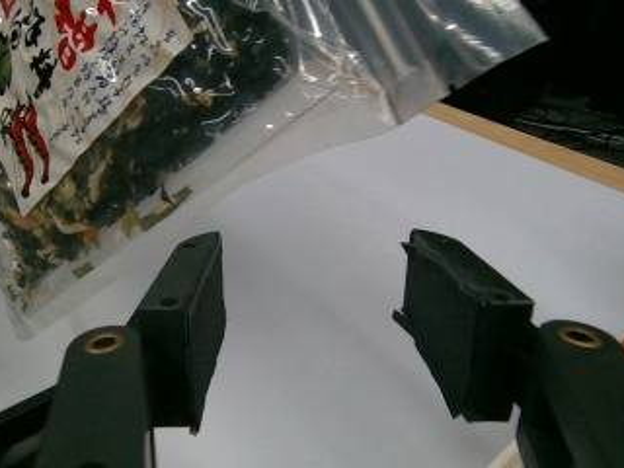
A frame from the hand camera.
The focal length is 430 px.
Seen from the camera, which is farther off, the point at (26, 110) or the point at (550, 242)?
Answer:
The point at (550, 242)
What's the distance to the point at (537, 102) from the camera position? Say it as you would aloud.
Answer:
Seventy-eight inches
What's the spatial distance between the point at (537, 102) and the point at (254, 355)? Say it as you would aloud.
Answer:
Eighty-four inches
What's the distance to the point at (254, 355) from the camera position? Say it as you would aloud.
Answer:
Eleven inches
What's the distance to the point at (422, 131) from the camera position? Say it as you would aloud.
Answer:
Nineteen inches
